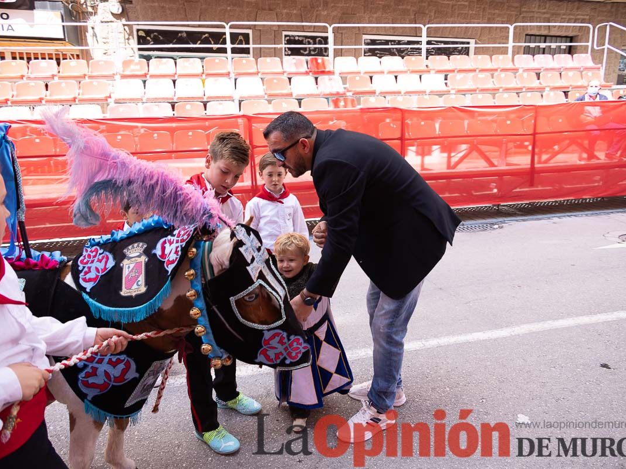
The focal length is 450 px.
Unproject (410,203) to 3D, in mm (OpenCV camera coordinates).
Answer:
(507, -160, 2341)

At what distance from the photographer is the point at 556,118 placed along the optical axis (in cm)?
753

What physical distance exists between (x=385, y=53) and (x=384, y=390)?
15448 mm

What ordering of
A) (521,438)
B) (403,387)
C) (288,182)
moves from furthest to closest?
(288,182) > (403,387) > (521,438)

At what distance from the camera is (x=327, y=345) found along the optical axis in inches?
105

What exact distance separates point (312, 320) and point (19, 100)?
10.4 metres

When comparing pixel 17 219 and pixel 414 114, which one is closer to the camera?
pixel 17 219

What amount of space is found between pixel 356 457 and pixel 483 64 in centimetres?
1421

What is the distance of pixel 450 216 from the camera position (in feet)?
8.32

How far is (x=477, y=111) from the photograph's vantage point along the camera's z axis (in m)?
7.36

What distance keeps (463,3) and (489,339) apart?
53.3 ft

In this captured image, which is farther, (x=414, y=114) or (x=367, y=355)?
(x=414, y=114)

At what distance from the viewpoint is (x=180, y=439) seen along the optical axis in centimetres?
259

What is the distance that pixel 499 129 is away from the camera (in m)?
7.45

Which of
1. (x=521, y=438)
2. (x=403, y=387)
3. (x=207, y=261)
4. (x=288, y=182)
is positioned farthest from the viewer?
(x=288, y=182)

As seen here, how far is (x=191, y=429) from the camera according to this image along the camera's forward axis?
105 inches

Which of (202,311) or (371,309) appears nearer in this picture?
(202,311)

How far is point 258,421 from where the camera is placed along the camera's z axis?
2735mm

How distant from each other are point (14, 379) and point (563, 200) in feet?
28.4

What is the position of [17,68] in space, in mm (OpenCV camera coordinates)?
(-7372, -4142, 11266)

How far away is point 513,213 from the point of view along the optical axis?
7.61 m

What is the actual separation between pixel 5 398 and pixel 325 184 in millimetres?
1452

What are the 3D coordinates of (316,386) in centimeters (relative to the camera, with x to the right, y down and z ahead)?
(2, 90, 265)
